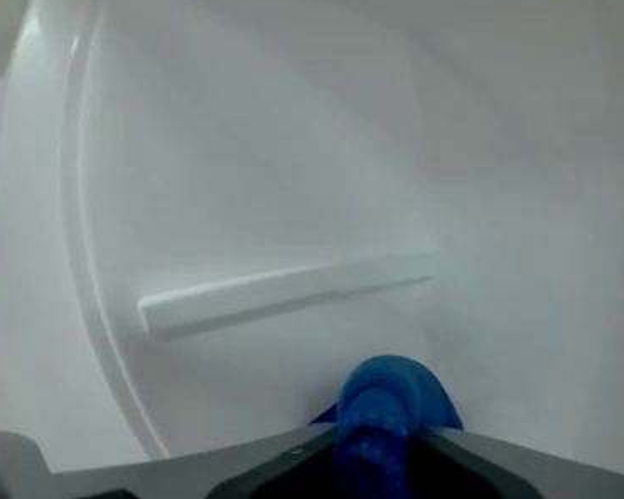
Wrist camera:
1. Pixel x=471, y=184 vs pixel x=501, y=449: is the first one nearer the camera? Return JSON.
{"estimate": false}
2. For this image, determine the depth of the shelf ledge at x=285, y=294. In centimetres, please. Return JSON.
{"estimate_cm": 9.8}
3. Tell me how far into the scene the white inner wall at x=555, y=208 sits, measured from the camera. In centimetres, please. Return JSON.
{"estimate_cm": 7.4}
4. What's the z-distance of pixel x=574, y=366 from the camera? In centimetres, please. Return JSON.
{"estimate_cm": 6.3}
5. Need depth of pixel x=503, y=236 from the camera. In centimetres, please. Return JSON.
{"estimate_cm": 9.5}
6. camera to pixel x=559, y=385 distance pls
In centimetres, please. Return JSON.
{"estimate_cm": 6.8}
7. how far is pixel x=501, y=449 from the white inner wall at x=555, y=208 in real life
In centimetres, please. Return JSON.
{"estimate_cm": 9.5}
